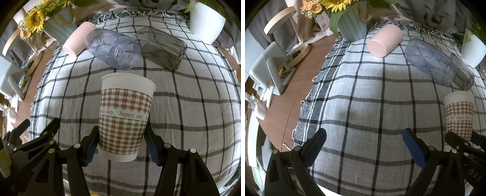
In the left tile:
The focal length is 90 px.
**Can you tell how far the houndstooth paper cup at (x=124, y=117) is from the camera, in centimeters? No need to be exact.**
9 cm

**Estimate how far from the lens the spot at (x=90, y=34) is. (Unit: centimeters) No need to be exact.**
15 cm

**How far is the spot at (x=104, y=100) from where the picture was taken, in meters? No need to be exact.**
0.10 m

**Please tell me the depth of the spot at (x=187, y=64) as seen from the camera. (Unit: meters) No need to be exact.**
0.16 m

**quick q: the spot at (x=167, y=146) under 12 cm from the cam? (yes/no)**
yes

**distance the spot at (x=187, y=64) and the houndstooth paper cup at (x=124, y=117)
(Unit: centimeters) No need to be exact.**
19 cm

